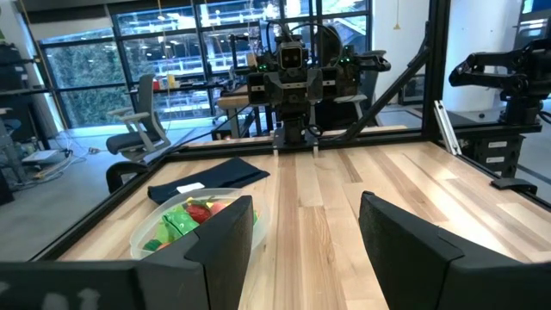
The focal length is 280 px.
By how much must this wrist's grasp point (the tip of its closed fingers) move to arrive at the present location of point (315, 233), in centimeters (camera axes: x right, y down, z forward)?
(4.5, 9.2, 30.0)

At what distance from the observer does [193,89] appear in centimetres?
380.1

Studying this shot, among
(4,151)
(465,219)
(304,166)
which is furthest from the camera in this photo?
(4,151)

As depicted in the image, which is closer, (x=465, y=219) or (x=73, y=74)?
(x=465, y=219)

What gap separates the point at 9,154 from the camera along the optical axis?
121.90 inches

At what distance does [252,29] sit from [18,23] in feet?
10.387

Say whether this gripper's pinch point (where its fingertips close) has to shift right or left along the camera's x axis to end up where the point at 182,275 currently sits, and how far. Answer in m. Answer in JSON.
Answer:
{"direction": "left", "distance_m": 0.027}

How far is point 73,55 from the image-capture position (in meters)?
4.035

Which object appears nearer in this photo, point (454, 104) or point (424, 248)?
point (424, 248)

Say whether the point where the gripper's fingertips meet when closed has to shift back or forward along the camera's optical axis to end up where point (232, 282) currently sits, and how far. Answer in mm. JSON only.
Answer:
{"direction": "back", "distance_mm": 31}

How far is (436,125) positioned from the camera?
28.55 inches

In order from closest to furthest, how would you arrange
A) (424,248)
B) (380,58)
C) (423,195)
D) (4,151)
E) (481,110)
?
(424,248), (423,195), (380,58), (4,151), (481,110)

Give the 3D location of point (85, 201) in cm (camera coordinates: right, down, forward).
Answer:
(-182.2, 41.5, 261.3)

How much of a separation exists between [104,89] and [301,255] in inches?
188.36

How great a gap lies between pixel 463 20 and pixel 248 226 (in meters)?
4.649

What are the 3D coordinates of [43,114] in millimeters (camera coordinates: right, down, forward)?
(-3311, -607, 3890)

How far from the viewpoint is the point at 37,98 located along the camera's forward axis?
3.816 m

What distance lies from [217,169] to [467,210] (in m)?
0.501

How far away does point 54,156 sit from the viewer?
11.993ft

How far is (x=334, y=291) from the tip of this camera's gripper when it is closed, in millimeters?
242

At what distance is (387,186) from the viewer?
525mm

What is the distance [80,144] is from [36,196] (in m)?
1.473

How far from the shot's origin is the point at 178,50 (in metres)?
3.972

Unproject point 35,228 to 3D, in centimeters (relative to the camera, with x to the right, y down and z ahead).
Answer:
(-196.6, 57.2, 223.7)

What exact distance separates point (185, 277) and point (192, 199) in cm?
41.4

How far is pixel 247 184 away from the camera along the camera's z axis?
59.4cm
